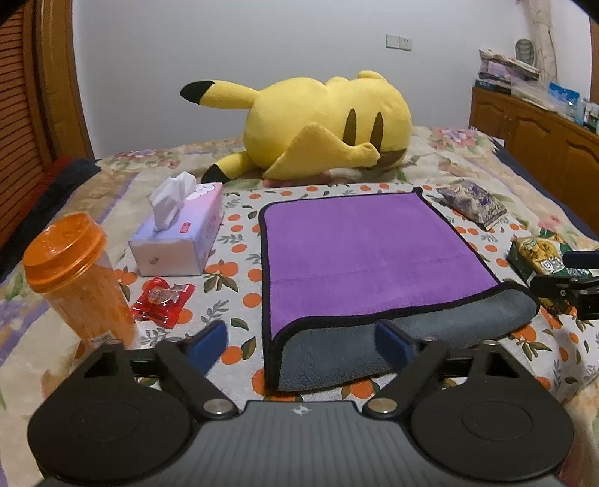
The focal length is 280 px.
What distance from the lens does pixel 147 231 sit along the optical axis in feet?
1.00

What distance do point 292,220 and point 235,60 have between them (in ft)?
4.59

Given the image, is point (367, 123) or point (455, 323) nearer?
point (455, 323)

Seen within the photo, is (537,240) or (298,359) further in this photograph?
(537,240)

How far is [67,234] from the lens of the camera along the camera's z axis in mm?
164

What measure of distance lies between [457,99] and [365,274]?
1.89m

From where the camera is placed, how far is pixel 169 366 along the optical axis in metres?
0.08

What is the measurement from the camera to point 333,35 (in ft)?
3.96

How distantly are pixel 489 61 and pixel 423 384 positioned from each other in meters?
2.12

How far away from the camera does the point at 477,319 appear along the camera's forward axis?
241 millimetres

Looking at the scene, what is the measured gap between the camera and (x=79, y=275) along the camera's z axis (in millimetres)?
156

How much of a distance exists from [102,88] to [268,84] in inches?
42.73

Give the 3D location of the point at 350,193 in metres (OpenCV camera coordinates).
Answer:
(0.089, -0.123, 0.506)

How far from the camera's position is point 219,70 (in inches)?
50.17

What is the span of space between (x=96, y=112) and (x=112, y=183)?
1.30m

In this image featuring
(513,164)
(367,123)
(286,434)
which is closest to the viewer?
(286,434)

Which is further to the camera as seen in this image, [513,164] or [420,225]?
[513,164]

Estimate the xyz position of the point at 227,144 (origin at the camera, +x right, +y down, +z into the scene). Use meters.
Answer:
(-0.242, -0.373, 0.829)

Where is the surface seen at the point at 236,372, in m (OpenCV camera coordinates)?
(-0.059, 0.100, 0.229)

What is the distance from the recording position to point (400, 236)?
1.263 ft

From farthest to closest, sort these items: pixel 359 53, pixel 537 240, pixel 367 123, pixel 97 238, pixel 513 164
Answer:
pixel 359 53 → pixel 513 164 → pixel 367 123 → pixel 537 240 → pixel 97 238

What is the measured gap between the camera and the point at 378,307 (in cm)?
28.2

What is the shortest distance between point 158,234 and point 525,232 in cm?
60.0
